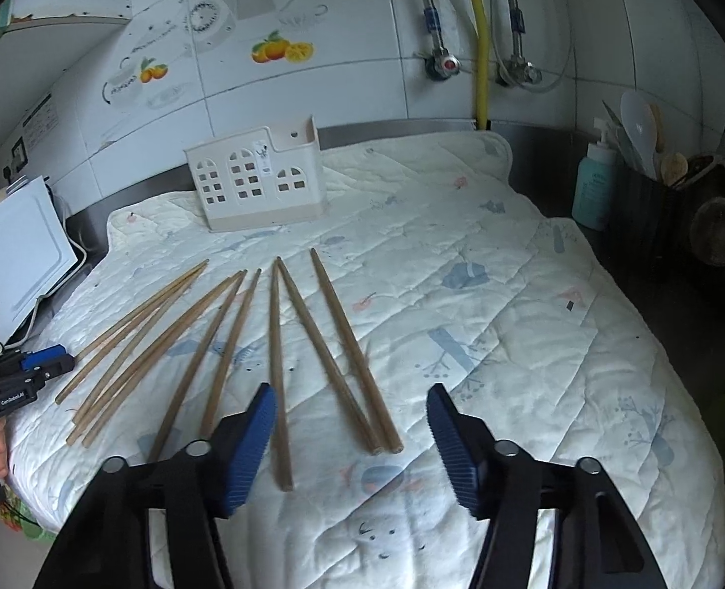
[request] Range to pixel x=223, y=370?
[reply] I'd estimate 8.1 inches.
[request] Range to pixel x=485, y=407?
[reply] I'd estimate 6.3 inches.
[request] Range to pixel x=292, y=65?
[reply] I'd estimate 15.1 inches.
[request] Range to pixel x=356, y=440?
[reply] I'd estimate 6.1 inches.
